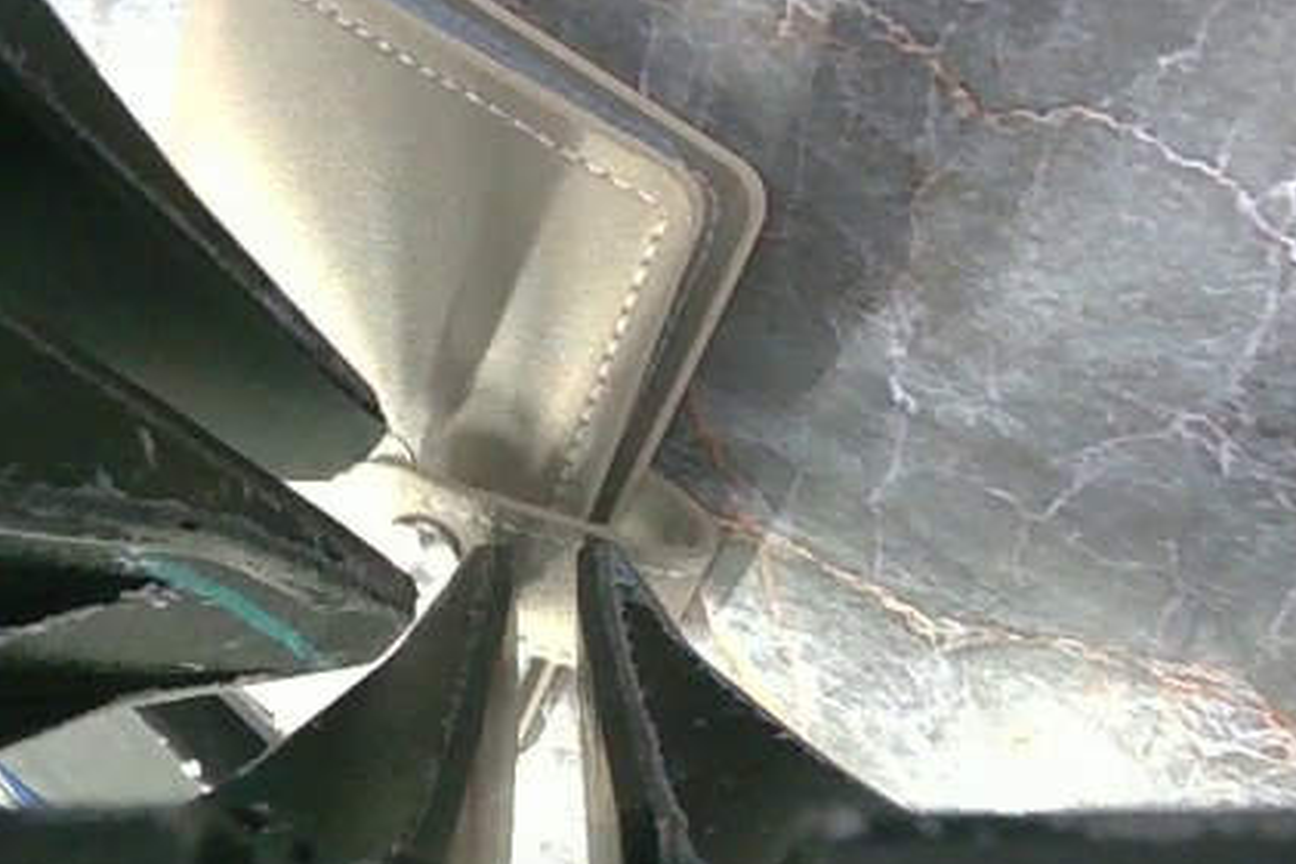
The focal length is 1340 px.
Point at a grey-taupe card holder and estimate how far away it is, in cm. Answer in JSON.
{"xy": [486, 214], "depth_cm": 14.1}
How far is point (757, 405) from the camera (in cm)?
14.9
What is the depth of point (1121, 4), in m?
0.112
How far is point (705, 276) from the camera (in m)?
0.140
